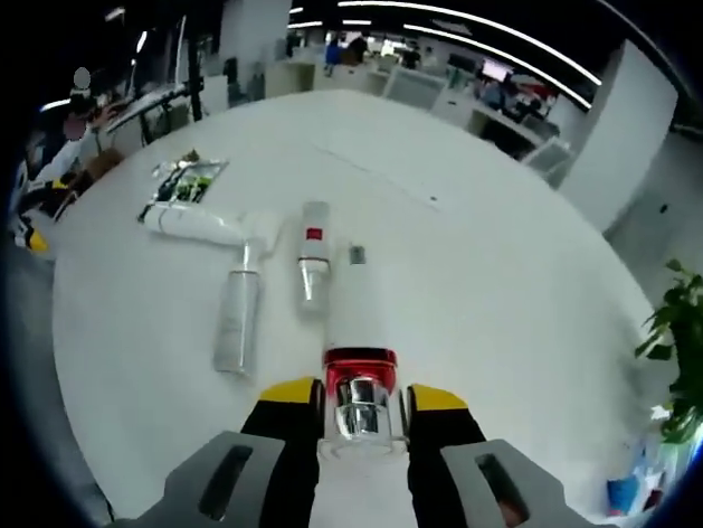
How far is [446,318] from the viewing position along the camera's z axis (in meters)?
0.21

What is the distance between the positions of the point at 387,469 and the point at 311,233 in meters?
0.21

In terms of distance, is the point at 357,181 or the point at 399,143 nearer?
the point at 357,181

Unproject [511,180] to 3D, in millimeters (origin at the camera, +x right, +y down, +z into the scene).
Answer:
(405, -221, 479)

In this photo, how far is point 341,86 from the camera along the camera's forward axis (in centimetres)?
217.2

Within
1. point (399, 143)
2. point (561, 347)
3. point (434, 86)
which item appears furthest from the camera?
point (434, 86)

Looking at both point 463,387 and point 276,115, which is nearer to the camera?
point 463,387

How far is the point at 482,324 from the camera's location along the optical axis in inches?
8.34

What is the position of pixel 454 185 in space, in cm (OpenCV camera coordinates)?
(18.4, -14.5, 38.3)

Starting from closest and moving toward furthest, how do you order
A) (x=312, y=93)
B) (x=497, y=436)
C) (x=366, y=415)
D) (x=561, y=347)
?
(x=366, y=415)
(x=497, y=436)
(x=561, y=347)
(x=312, y=93)

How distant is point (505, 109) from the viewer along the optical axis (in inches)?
86.59

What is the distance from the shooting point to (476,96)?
2.27m

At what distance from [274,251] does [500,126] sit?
315.5 cm

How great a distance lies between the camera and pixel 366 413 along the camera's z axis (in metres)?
0.08

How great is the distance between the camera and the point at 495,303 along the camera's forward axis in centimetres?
23.1

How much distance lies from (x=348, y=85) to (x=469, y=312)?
2.81m

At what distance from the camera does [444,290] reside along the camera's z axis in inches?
9.20

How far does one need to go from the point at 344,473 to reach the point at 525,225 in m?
0.47

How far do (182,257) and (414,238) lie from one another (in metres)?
0.27

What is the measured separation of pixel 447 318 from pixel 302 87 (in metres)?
4.07

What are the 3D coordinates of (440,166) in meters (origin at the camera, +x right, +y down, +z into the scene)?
(0.178, -0.201, 0.426)

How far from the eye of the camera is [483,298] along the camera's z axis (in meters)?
0.23

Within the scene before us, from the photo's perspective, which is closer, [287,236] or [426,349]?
[426,349]
